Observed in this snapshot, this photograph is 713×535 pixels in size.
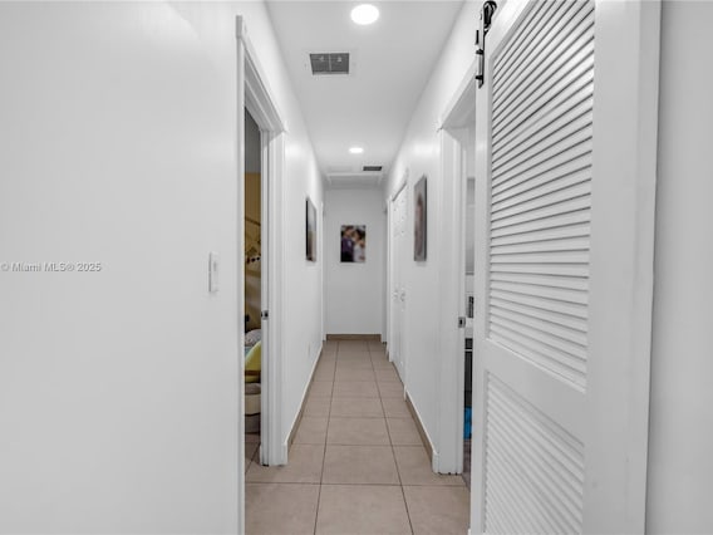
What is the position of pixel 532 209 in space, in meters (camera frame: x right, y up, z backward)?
(0.46, 0.15, -1.05)

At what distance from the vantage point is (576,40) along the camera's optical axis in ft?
2.85

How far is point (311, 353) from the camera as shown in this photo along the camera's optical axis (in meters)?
4.04

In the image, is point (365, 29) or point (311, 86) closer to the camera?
point (365, 29)

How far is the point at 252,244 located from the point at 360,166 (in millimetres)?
1873

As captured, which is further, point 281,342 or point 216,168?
point 281,342

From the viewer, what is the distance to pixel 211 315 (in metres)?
1.19

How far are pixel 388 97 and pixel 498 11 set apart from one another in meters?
1.85

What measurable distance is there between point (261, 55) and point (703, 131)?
5.57ft

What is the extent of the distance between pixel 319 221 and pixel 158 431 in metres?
4.14

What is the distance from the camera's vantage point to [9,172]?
0.48 meters

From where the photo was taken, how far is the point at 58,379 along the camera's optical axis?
0.56 meters

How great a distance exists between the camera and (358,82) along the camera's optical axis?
2.78m

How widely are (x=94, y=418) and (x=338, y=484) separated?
6.15 feet

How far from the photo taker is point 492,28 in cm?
131

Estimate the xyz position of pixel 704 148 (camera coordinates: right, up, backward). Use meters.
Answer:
(0.53, 0.18, -0.62)

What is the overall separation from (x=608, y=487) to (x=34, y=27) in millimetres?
1174

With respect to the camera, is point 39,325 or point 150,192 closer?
point 39,325

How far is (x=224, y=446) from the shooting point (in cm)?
131

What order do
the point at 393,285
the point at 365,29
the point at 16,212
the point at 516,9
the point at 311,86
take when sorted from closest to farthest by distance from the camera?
the point at 16,212 → the point at 516,9 → the point at 365,29 → the point at 311,86 → the point at 393,285

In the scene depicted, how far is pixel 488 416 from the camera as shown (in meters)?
1.36

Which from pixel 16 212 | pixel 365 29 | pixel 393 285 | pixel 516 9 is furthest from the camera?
pixel 393 285

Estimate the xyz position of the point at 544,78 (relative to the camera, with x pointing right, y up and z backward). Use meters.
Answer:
(0.47, 0.47, -1.00)
